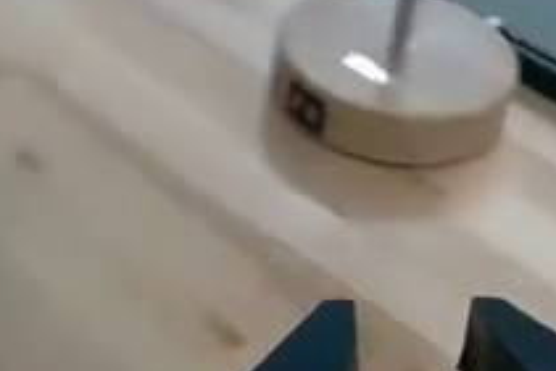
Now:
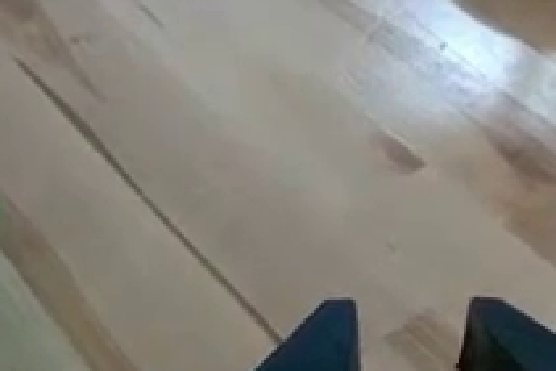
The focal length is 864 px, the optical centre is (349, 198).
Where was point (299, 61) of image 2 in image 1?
[143, 251]
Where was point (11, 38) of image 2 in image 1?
out of view
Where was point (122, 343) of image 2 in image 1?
out of view
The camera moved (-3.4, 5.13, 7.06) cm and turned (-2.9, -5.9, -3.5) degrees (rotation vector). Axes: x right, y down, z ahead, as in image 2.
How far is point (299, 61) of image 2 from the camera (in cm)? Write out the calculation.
Same point in image 1: (143, 251)
Lens distortion: small
With the camera's turn undone = (143, 251) rotated by (2.9, 5.9, 3.5) degrees = (234, 197)
Disparity in y = 197 - 61 = 136 px
Pixels from centre = 197 - 198 = -1 px
Depth = (focal length × move down - pixels from centre × move ahead) / disparity = (864 × 5.13 - (-1) × 7.06) / 136 = (4432.32 - (-7.06)) / 136 = 4439.38 / 136 = 32.6 cm
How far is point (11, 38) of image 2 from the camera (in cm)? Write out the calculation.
Same point in image 1: out of view, so can't triangulate
Depth by eye ≈ 31.3 cm
